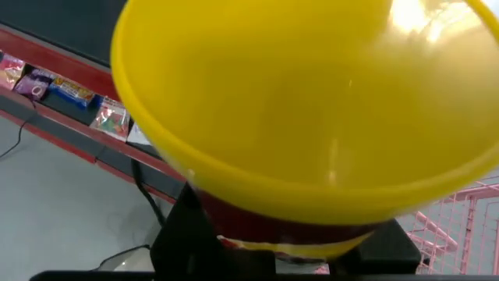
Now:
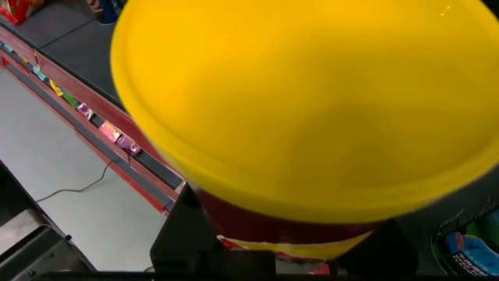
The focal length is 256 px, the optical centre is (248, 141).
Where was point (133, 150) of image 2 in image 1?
[36, 94]
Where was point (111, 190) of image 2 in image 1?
[32, 152]
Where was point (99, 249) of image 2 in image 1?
[32, 211]
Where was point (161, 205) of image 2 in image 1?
[92, 156]
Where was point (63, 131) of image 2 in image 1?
out of view
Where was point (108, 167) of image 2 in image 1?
[23, 129]
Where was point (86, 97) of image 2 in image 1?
out of view
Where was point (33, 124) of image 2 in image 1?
out of view
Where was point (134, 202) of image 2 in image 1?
[62, 160]
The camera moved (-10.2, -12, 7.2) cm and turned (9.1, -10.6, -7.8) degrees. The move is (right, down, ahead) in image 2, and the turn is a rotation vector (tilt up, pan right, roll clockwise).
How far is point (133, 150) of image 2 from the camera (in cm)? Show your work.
In image 1: (36, 94)
Lens distortion: small
Without the rotation = (36, 94) rotated by (-9.1, 10.6, 7.8) degrees = (114, 117)
Shift in y = 117 - 150 = -33 px
Pixels from centre = 117 - 141 = -24 px
Depth = (focal length · move down - pixels from centre · move ahead) / shift = (256 · (-12) - (-24) · 7.2) / (-33) = (-3072 - (-172.8)) / (-33) = -2899.2 / (-33) = 87.9 cm
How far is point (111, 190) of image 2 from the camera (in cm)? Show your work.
In image 1: (32, 152)
Lens distortion: small
Without the rotation = (32, 152) rotated by (-9.1, 10.6, 7.8) degrees = (99, 166)
Shift in y = 166 - 190 = -24 px
Pixels from centre = 166 - 141 = 25 px
Depth = (focal length · move down - pixels from centre · move ahead) / shift = (256 · (-12) - 25 · 7.2) / (-24) = (-3072 - 180) / (-24) = -3252 / (-24) = 135.5 cm
